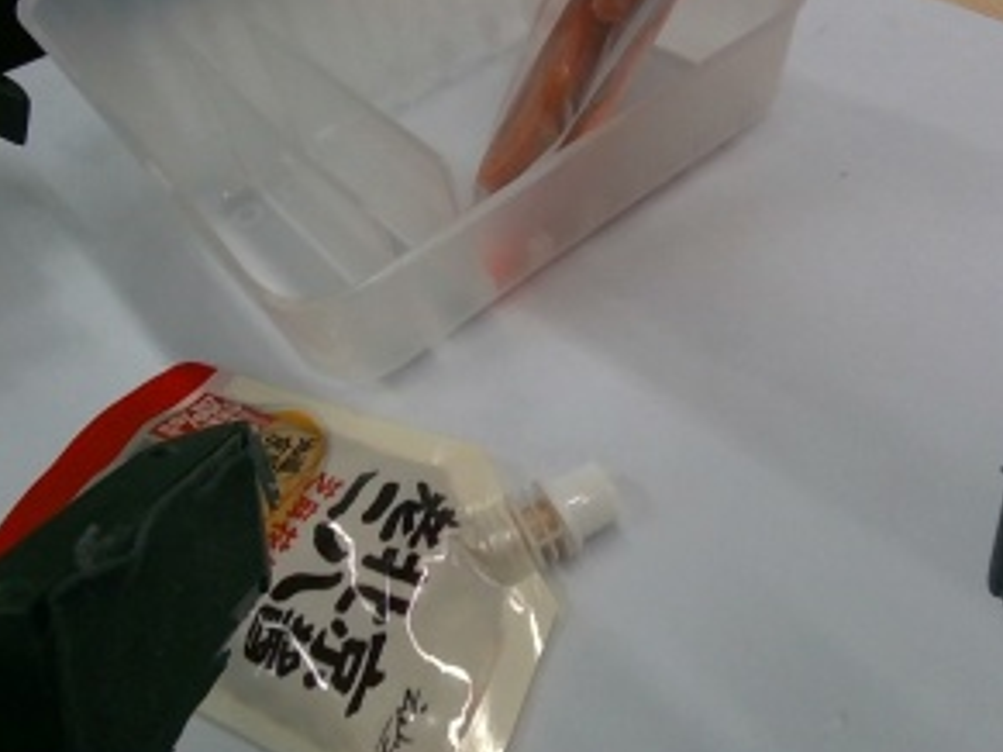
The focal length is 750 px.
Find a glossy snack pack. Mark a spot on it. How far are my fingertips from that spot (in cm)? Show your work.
Where the fingertips would meet: at (619, 446), depth ≈ 11.2 cm
Glossy snack pack: at (391, 636), depth ≈ 17.8 cm
Ahead = object depth − fingertip depth = 17.8 − 11.2 = 6.6 cm
Right of the fingertips ≈ -4.9 cm
Down from the fingertips ≈ 4.9 cm
Total distance = √(ahead² + right² + down²) = √(6.6² + (-4.9)² + 4.9²) = 9.6 cm
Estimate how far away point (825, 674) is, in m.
0.179
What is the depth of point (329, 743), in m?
0.171
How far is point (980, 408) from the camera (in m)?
0.217
